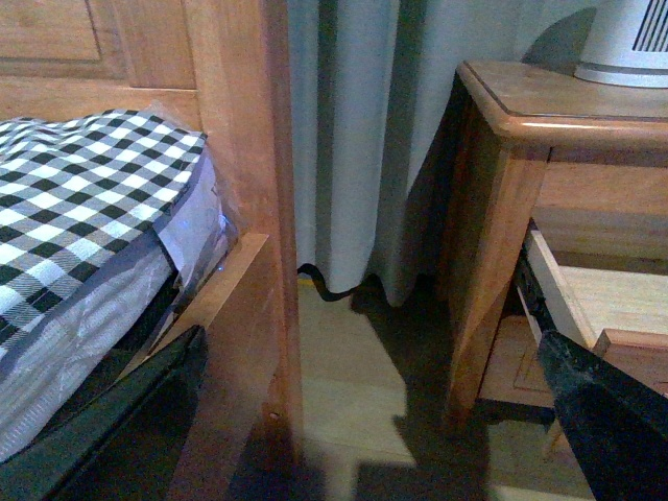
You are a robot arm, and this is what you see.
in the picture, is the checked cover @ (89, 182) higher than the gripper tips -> Yes.
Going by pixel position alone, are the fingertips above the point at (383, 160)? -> No.
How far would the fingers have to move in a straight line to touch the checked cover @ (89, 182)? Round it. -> I estimate 22 centimetres.
